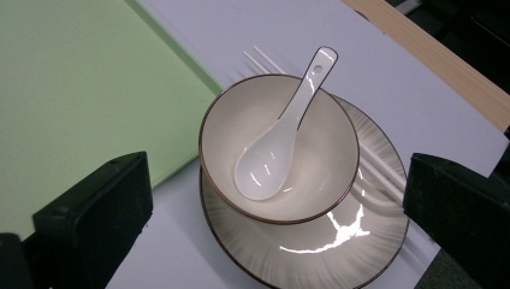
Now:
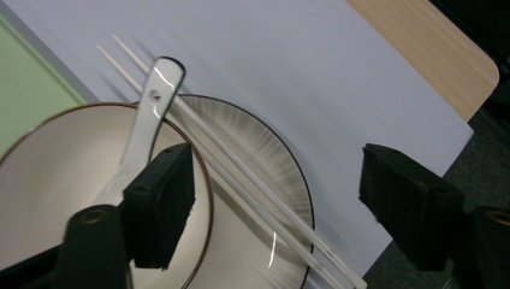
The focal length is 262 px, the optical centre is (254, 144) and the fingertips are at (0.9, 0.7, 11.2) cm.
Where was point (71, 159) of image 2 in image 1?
[237, 117]
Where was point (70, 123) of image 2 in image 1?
[248, 88]
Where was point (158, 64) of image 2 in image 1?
[322, 49]
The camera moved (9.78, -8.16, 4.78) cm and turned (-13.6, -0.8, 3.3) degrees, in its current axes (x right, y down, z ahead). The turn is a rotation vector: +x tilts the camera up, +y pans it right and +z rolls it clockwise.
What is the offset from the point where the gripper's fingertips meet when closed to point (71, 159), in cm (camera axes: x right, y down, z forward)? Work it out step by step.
In image 1: (237, 117)
Lens distortion: small
With the camera's turn undone = (237, 117) rotated by (13.6, 0.8, -3.3) degrees = (236, 52)
Shift in x = 236 − 71 = 165 px
Pixels from centre = 236 − 254 = -18 px
Depth = (focal length × move right − pixels from centre × move ahead) / shift = (262 × 9.78 − (-18) × 4.78) / 165 = (2562.36 − (-86.04)) / 165 = 2648.4 / 165 = 16.1 cm
Right of the camera = (x − centre x) × depth / focal length = (71 − 254) × 16.1 / 262 = -11.2 cm
Down from the camera = (y − centre y) × depth / focal length = (159 − 144) × 16.1 / 262 = 0.9 cm
From the fingertips = (right, down, depth) − fingertips = (-11.2, 0.9, 16.1) − (0.9, 0.7, 11.2) = (-12.1, 0.2, 4.9) cm
Between the fingers? no
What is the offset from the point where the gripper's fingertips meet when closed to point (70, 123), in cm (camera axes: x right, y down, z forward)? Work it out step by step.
In image 1: (248, 88)
Lens distortion: small
With the camera's turn undone = (248, 88) rotated by (13.6, 0.8, -3.3) degrees = (246, 19)
Shift in x = 246 − 70 = 176 px
Pixels from centre = 246 − 254 = -8 px
Depth = (focal length × move right − pixels from centre × move ahead) / shift = (262 × 9.78 − (-8) × 4.78) / 176 = (2562.36 − (-38.24)) / 176 = 2600.6 / 176 = 14.8 cm
Right of the camera = (x − centre x) × depth / focal length = (70 − 254) × 14.8 / 262 = -10.4 cm
Down from the camera = (y − centre y) × depth / focal length = (123 − 144) × 14.8 / 262 = -1.2 cm
From the fingertips = (right, down, depth) − fingertips = (-10.4, -1.2, 14.8) − (0.9, 0.7, 11.2) = (-11.3, -1.9, 3.6) cm
Between the fingers? no
